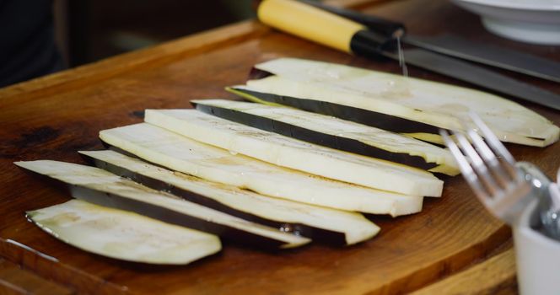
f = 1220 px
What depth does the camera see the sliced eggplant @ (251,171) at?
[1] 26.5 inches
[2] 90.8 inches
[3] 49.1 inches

1

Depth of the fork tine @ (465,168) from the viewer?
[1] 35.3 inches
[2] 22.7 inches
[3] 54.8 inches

2

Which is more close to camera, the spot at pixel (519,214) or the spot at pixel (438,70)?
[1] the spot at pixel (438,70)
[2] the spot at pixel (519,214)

2

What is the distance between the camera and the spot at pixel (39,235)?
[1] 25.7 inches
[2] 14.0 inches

1

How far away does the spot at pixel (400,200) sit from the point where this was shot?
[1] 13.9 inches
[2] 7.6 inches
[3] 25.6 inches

3

